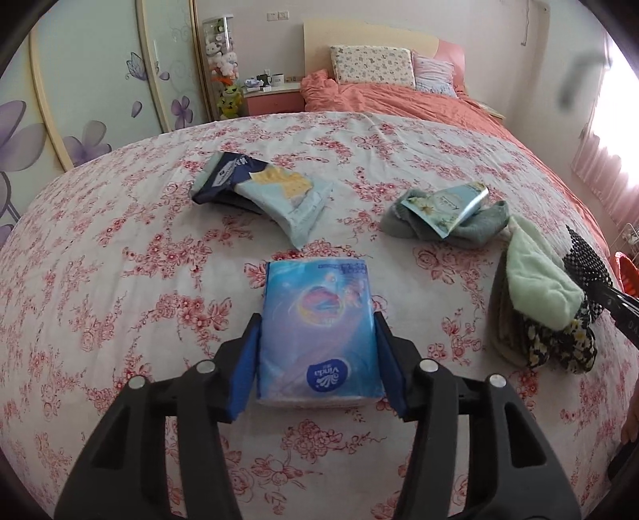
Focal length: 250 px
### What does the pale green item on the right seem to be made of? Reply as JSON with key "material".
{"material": "fabric"}

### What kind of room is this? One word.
Bedroom

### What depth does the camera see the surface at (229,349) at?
About 8.7 cm.

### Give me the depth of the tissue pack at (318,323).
About 10.6 cm.

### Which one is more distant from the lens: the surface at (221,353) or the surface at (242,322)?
The surface at (242,322).

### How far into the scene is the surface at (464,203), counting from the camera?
About 15.6 cm.

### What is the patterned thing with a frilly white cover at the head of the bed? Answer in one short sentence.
It is a pillow.

